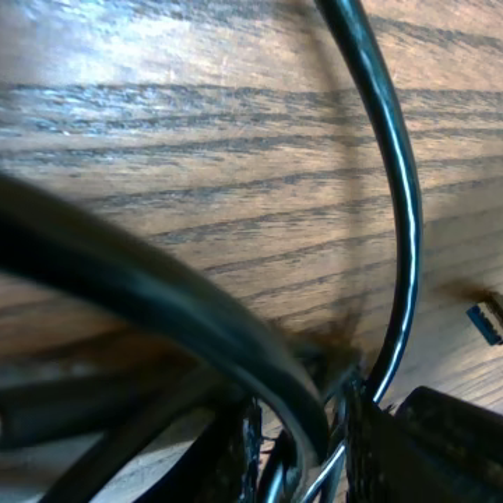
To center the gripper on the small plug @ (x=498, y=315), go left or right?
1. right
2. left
1
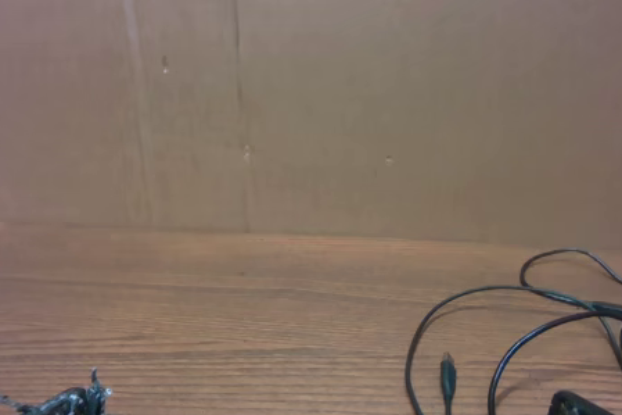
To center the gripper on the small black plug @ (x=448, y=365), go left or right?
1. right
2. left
1
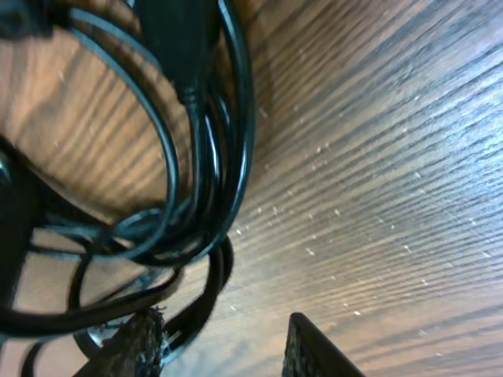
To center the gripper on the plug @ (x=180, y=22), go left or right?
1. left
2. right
1
